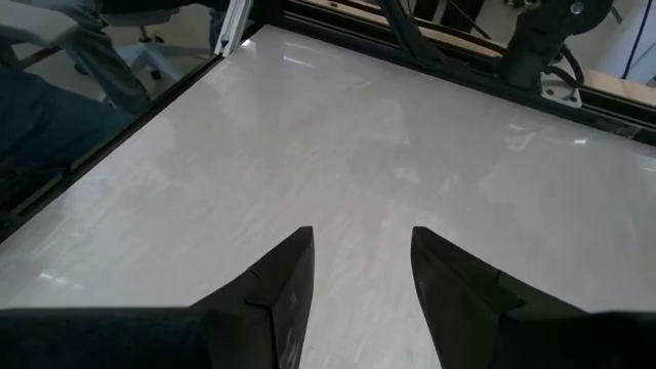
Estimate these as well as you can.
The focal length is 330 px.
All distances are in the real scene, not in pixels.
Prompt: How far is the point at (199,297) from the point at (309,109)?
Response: 9.2 inches.

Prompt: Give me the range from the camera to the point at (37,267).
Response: 9.1 inches.

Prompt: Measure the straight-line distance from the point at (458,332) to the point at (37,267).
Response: 11.1 inches.

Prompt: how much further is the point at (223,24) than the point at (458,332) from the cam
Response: 14.2 inches.

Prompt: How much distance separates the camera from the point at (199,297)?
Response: 9.1 inches.

